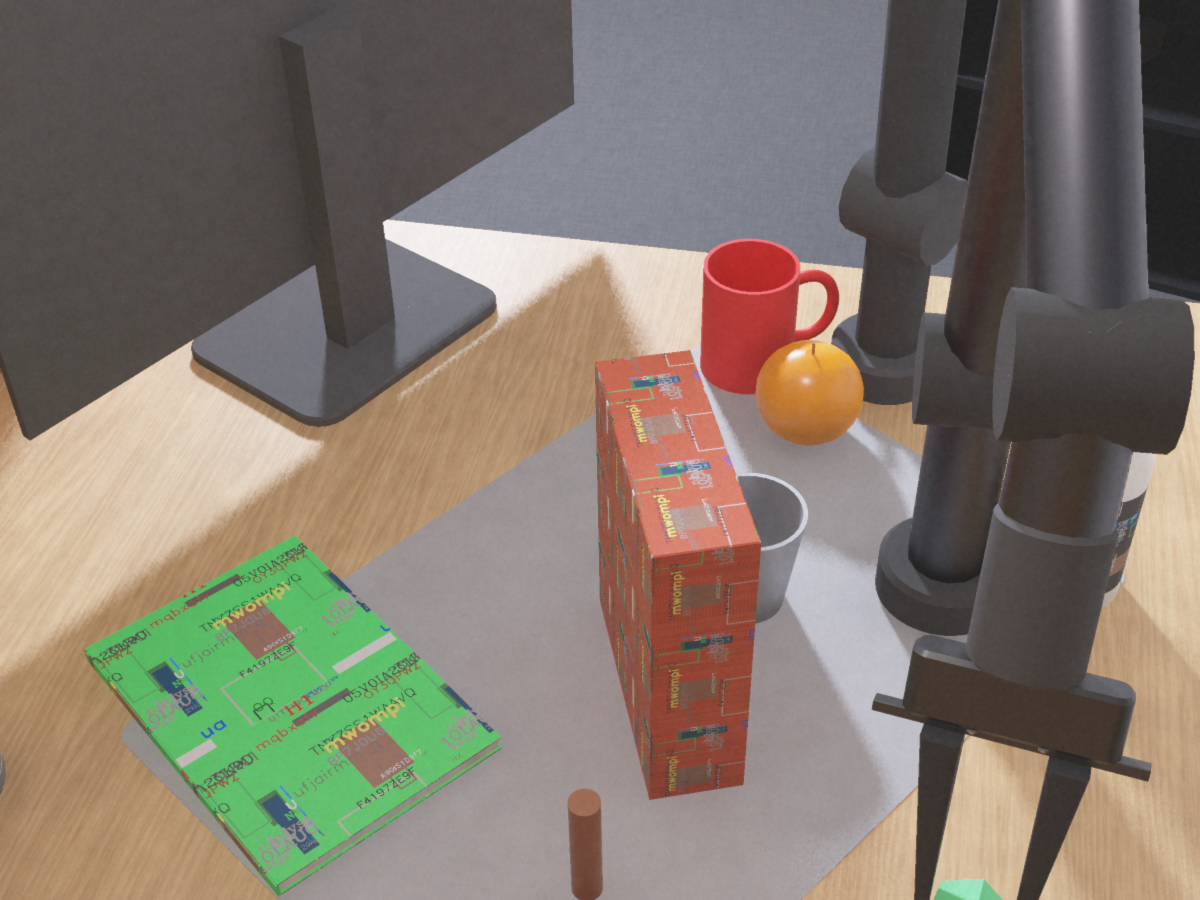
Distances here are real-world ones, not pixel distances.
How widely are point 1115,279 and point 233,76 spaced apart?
0.673 m

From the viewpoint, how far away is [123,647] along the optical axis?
3.477ft

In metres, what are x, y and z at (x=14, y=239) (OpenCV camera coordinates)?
(-0.379, -0.136, 1.033)

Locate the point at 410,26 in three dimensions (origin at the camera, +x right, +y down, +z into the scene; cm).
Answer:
(-14.8, -33.1, 124.4)

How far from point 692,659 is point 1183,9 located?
221.7 centimetres

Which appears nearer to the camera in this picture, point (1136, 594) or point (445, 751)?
point (445, 751)

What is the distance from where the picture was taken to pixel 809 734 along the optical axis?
39.79 inches

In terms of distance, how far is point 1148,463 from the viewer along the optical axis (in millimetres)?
1015

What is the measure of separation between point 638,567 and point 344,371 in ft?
1.547

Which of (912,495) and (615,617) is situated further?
(912,495)

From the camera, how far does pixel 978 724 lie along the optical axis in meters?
0.764

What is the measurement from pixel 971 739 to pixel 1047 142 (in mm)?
436

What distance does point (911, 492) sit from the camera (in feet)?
3.868

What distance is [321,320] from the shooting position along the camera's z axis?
1.335 m

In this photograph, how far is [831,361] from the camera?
1.180m

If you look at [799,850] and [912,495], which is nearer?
[799,850]

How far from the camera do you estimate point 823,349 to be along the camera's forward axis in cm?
119.0
